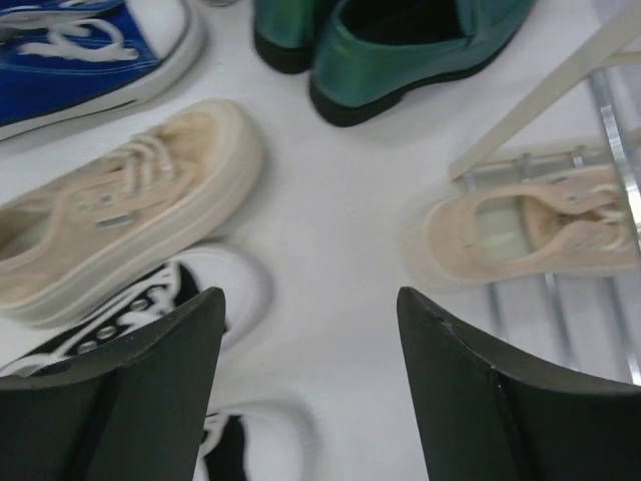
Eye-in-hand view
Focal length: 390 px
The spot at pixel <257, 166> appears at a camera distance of 34.8 cm.
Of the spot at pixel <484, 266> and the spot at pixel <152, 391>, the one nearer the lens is the spot at pixel <152, 391>.
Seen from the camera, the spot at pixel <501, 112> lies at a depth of 41.4 cm.
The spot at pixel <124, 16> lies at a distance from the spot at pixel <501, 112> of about 38.0 cm.
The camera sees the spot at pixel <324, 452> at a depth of 34.6 cm.
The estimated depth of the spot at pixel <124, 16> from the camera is 35.1 cm.
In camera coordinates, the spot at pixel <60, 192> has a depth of 27.4 cm.
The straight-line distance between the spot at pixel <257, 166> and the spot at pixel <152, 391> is 28.4 cm.
